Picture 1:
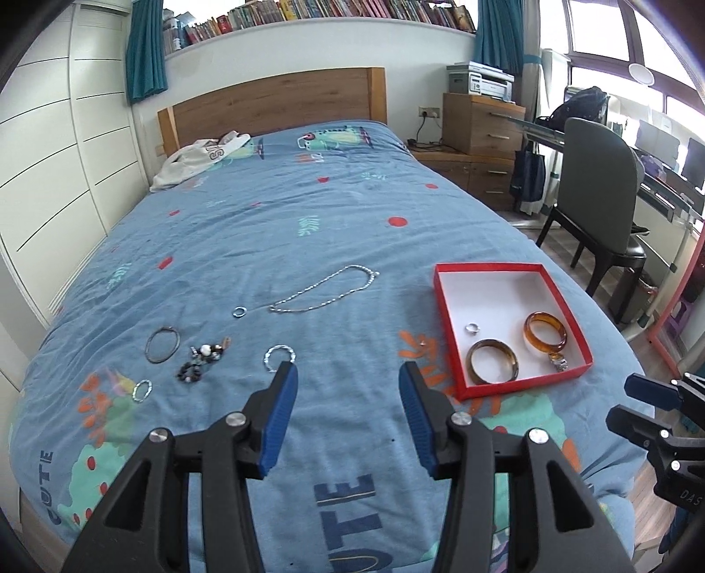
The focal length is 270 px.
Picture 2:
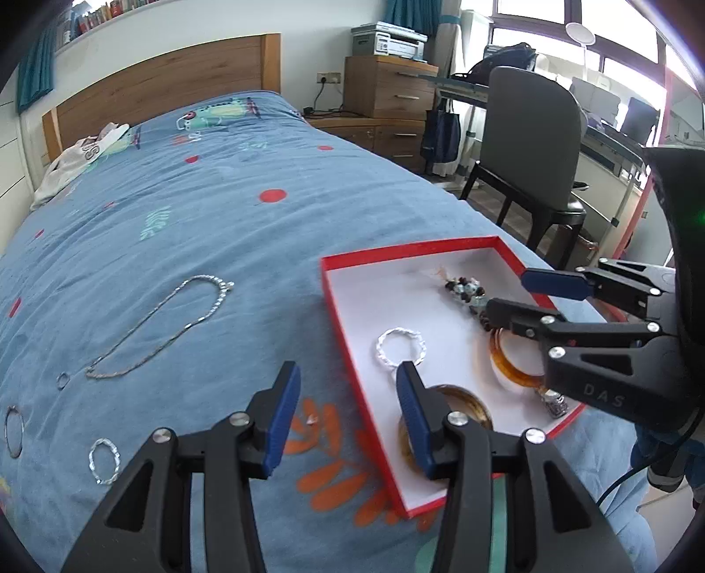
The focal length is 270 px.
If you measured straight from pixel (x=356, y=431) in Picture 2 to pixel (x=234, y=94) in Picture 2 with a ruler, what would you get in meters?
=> 1.52m.
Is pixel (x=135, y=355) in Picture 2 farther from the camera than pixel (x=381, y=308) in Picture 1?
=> No.
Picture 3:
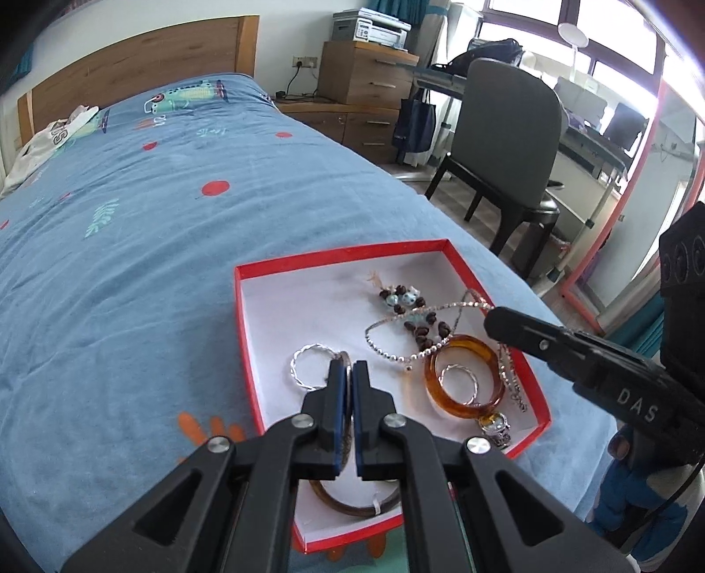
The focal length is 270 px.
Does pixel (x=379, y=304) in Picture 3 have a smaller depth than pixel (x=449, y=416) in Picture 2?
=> No.
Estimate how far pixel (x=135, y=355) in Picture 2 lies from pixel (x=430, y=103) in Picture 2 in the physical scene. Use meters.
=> 1.96m.
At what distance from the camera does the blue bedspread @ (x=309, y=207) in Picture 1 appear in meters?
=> 0.68m.
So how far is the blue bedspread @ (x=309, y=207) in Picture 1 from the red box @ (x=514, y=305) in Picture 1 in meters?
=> 0.54m.
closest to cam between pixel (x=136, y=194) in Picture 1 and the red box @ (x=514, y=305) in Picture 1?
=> The red box @ (x=514, y=305) in Picture 1.
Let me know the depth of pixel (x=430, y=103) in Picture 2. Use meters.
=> 1.41m.
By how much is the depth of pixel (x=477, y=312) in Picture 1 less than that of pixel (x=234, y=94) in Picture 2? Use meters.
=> 0.63m.
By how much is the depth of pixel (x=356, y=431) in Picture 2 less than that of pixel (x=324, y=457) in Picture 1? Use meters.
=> 0.07m.
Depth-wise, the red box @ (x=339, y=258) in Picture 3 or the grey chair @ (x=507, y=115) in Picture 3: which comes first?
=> The red box.
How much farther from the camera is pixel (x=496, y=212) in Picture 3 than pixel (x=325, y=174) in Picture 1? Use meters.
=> 0.67m.
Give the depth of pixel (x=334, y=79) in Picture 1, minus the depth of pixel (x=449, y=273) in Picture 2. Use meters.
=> 1.06m.
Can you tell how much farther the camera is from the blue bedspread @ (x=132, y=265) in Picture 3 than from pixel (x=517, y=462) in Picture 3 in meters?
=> 0.07m.
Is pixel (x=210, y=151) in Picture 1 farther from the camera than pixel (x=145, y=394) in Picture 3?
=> Yes.
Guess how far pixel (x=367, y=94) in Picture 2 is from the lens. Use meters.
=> 1.30m.
